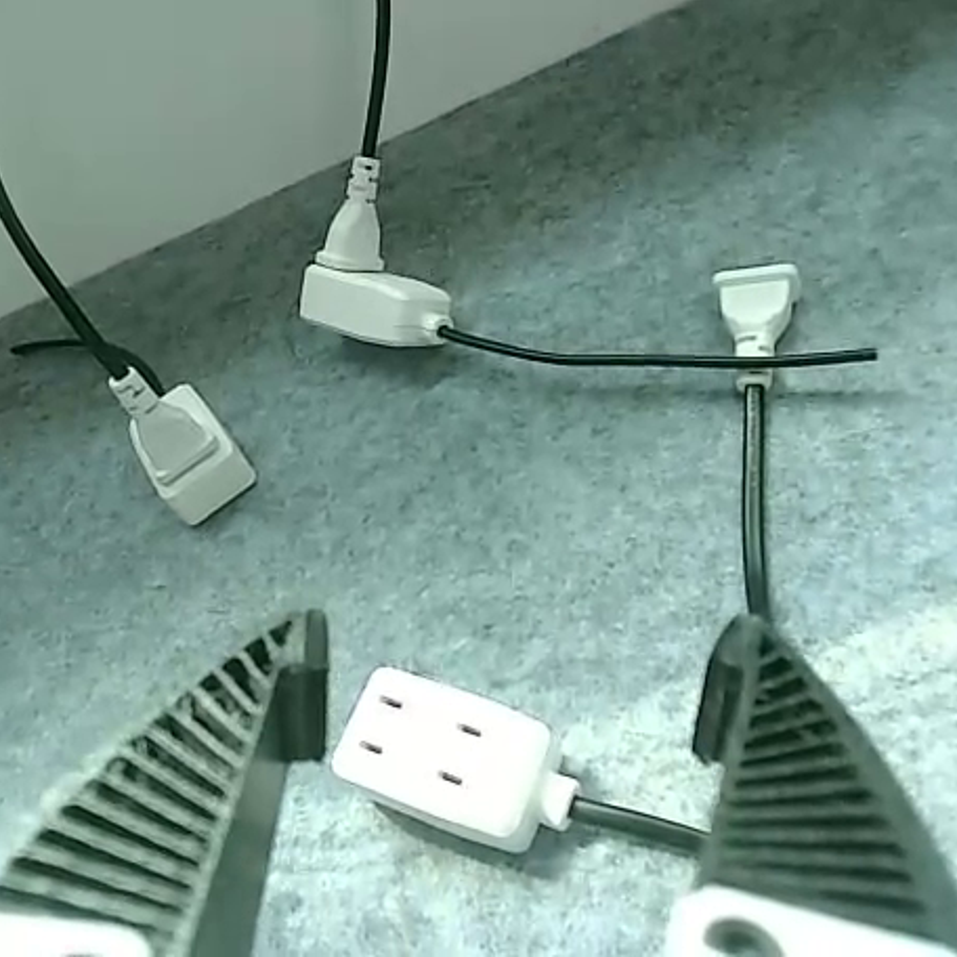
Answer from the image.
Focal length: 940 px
[request] How far away does the loose plug near (758, 296) sit from the point where this was shot in millimeters? A rough figure will do.
[reply] 271 millimeters
[request] What length does the white outlet socket near (445, 758) have in millimeters? A rough figure will do.
[reply] 55 millimeters
[request] Find the true width of the white outlet socket near (445, 758). In millimeters, please. A rough figure will do.
[reply] 31 millimeters
